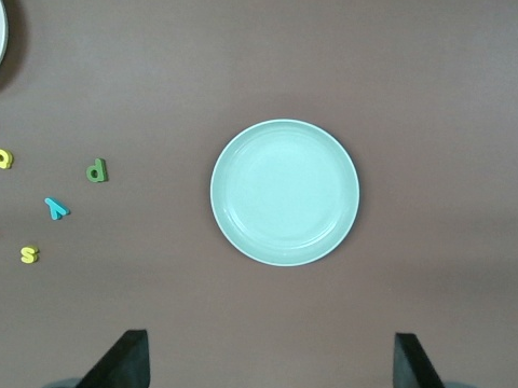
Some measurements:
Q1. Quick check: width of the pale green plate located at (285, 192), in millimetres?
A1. 199 mm

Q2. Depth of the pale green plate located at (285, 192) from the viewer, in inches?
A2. 22.5 in

